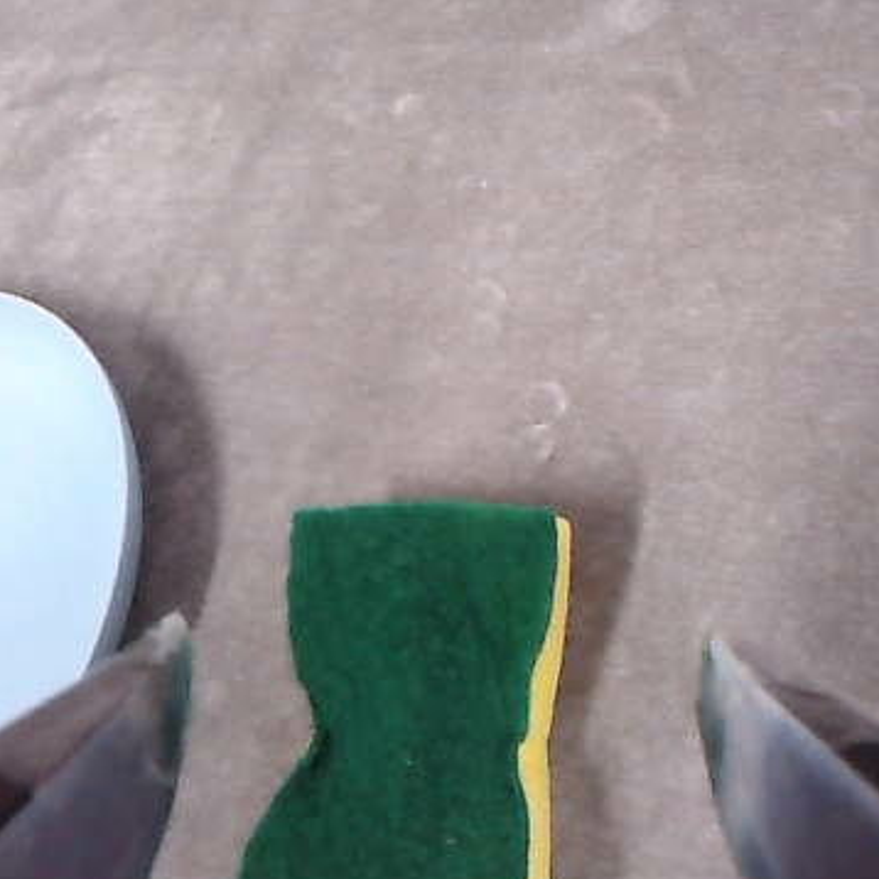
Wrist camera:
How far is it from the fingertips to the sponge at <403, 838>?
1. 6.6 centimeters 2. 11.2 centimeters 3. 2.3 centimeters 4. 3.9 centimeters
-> 2
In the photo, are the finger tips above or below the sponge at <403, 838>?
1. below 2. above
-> 2
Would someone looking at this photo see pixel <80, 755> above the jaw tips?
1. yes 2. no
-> 2
